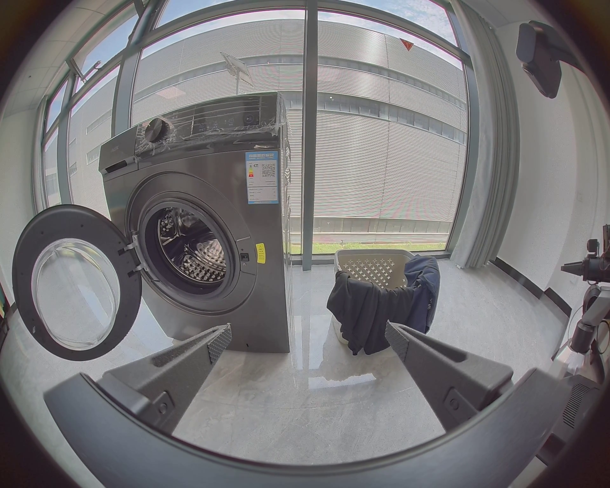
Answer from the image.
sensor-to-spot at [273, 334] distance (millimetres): 533
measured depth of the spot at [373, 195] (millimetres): 1152
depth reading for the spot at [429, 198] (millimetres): 1179
